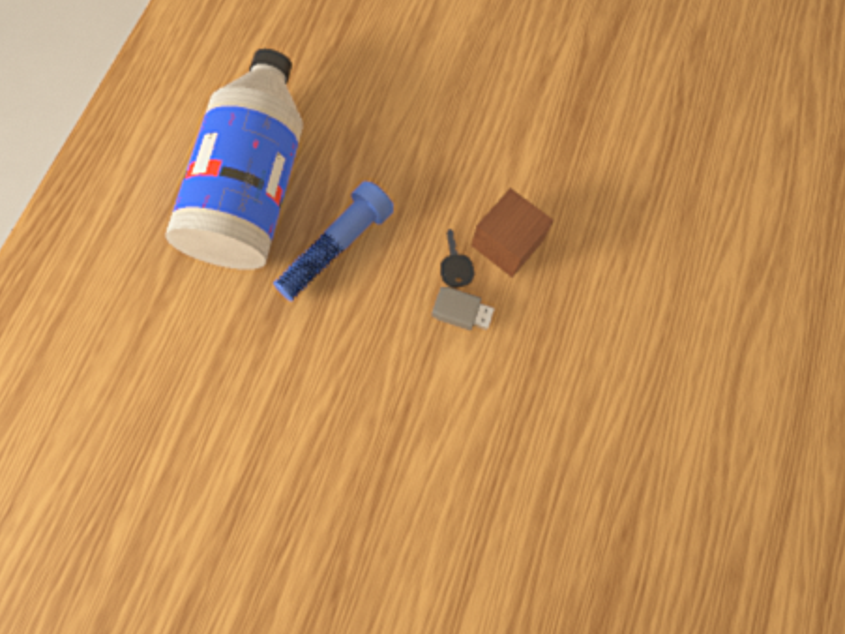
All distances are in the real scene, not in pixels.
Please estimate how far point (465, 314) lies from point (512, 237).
6 centimetres
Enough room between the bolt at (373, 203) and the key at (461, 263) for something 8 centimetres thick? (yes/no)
no
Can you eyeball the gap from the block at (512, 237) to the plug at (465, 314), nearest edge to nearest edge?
3 centimetres
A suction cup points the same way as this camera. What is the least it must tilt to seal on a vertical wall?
74°
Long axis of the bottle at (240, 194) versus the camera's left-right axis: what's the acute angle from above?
80°
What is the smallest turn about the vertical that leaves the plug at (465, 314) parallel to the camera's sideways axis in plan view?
18°
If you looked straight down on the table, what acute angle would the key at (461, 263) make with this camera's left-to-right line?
81°
